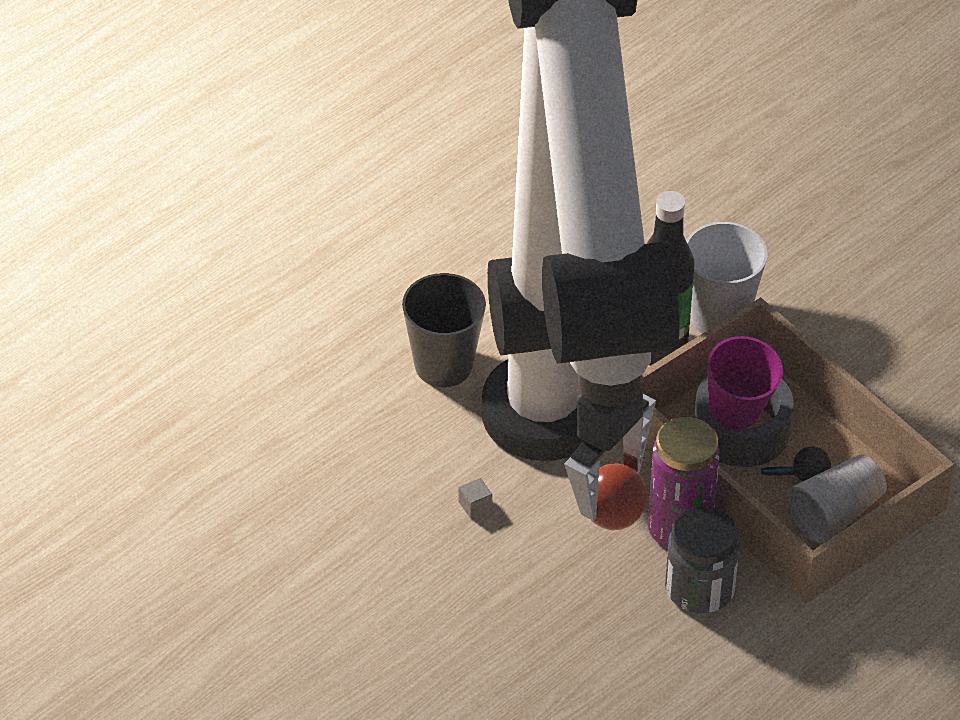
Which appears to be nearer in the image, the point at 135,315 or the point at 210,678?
the point at 210,678

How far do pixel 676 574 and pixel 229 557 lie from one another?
46.8cm

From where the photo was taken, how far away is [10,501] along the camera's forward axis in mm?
4049

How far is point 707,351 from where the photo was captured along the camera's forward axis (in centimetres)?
413.1

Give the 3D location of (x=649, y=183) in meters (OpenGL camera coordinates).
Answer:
(0.193, 0.200, -4.366)

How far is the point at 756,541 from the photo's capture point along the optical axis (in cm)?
399.4

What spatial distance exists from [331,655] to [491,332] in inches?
18.58

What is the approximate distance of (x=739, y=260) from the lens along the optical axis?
4.208m

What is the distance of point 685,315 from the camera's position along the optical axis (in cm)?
413.5

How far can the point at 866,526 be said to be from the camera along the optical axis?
3.954m

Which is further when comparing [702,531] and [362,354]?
[362,354]

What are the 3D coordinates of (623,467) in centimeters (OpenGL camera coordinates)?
(13.9, -10.4, -371.9)

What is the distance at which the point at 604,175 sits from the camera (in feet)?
11.545

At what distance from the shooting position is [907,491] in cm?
397.6

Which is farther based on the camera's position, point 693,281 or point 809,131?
point 809,131

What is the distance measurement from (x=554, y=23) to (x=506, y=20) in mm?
999

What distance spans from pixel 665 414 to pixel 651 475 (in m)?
0.180
